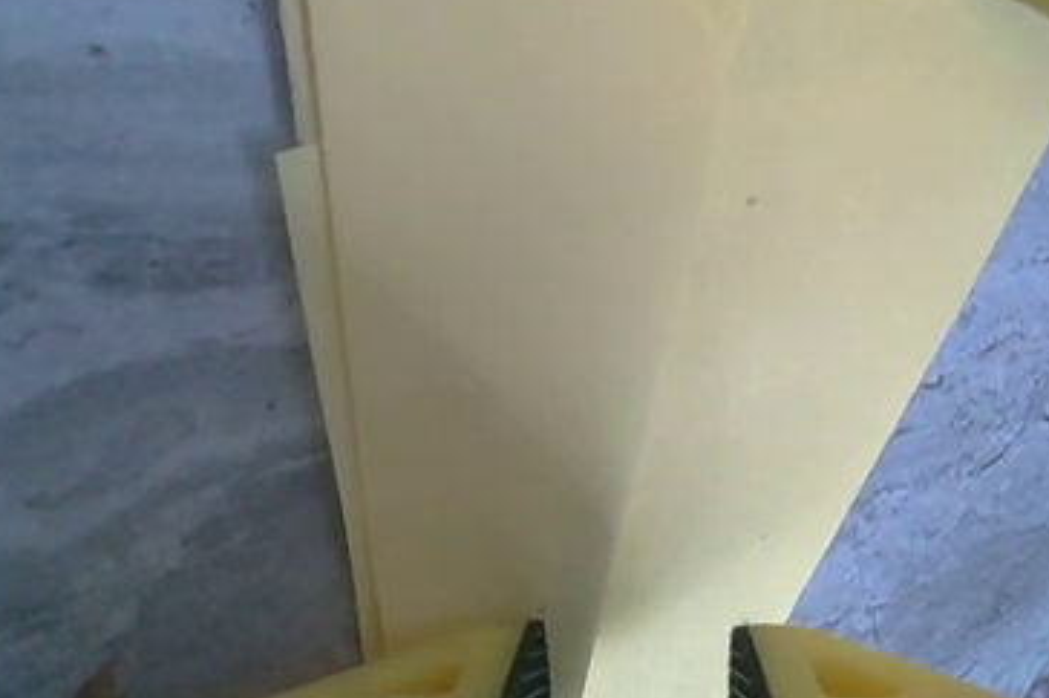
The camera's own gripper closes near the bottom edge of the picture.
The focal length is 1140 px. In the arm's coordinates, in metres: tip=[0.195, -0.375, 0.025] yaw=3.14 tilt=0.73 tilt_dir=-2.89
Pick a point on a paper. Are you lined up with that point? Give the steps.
Paper: pixel (638, 203)
Where the gripper would land, going straight down: (560, 631)
Gap right in the image: about 0.008 m
Gap up in the image: about 0.038 m
Image right, in the arm's axes = (cos(yaw), sin(yaw)) = (cos(3.14), sin(3.14)) = (-1.000, 0.002)
Image up, in the arm's axes = (-sin(yaw), cos(yaw)) = (-0.002, -1.000)
Move = gap right * image right + gap up * image up = 0.008 * (-1.000, 0.002) + 0.038 * (-0.002, -1.000) = (-0.008, -0.038) m
Target = tip + move = (0.195, -0.375) + (-0.008, -0.038) = (0.187, -0.413) m
Distance to move = sqrt((-0.008)^2 + (-0.038)^2) = 0.039 m
Lined up (within 0.02 m)? 0.039 >= 0.02, so no
